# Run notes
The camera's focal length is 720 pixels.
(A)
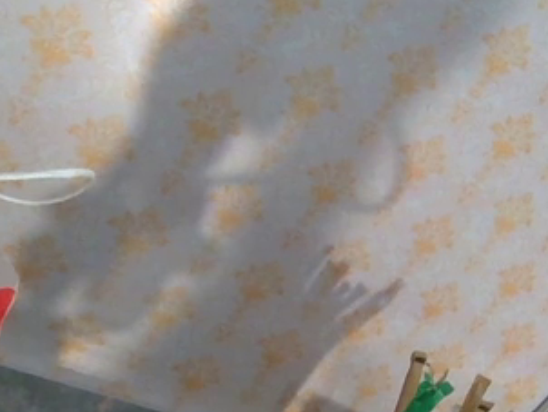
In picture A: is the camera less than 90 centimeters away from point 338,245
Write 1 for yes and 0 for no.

1

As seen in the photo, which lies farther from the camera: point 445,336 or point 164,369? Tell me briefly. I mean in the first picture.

It's point 445,336.

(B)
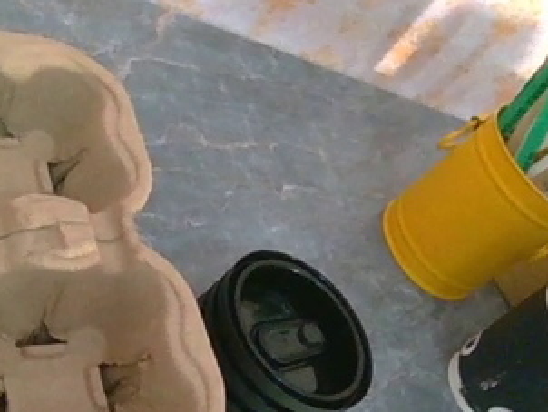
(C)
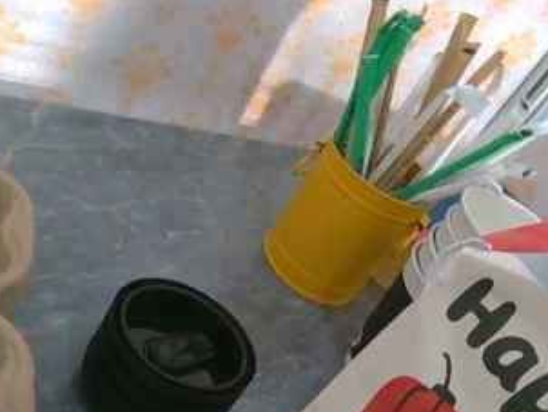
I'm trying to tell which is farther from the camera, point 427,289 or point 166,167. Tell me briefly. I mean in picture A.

Point 427,289 lies farther out.

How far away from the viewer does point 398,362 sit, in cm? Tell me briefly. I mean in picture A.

Roughly 84 centimeters from the viewpoint.

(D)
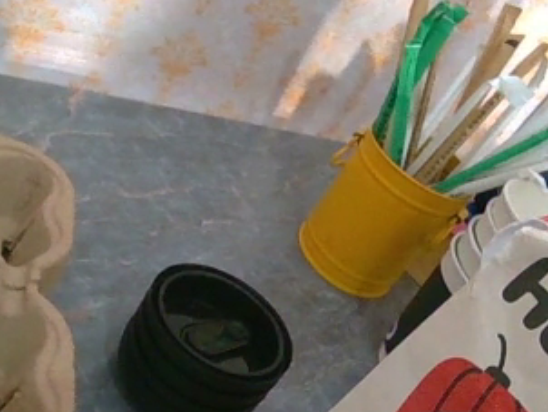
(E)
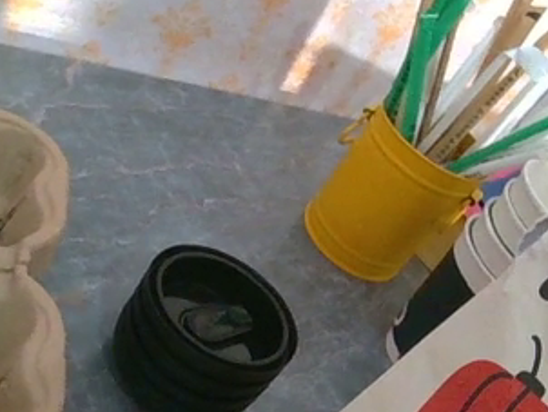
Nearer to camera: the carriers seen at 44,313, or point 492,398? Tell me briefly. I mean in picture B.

The carriers seen at 44,313 are in front.

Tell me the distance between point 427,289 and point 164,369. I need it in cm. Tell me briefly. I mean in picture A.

roughly 30 centimeters

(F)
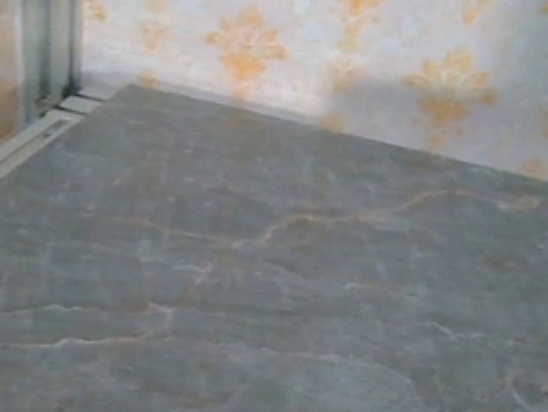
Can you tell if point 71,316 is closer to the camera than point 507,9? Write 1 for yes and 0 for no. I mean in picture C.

1

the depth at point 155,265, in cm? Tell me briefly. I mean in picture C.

Somewhere near 52 centimeters.

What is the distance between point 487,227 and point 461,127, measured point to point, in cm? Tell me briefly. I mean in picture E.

It's about 12 centimeters.

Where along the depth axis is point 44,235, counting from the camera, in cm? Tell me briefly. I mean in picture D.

38 centimeters, roughly.

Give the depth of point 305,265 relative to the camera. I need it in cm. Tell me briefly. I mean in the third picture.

58 centimeters, roughly.

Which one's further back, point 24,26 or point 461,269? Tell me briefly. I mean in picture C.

Point 24,26 is farther.

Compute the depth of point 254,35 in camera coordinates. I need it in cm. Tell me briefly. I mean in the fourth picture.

About 69 centimeters from the camera.

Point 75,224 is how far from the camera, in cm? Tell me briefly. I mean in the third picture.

Roughly 51 centimeters from the viewpoint.

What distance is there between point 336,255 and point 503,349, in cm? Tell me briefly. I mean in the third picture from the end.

That's roughly 37 centimeters.

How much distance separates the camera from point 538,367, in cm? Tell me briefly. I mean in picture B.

Its depth is about 43 centimeters.

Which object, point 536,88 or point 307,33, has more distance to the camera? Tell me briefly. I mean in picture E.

I think point 307,33.

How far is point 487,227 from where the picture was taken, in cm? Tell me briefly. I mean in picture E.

It's roughly 45 centimeters from the lens.

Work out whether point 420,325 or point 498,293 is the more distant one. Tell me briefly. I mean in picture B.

Point 498,293 sits farther back.

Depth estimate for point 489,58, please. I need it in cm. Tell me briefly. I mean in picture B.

The camera is 72 centimeters from point 489,58.

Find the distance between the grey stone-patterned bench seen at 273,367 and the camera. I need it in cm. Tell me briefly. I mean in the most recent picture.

Estimated at 28 centimeters.

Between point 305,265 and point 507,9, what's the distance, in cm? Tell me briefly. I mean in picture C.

It's about 41 centimeters.

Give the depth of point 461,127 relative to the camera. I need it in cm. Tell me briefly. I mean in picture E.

The camera is 54 centimeters from point 461,127.

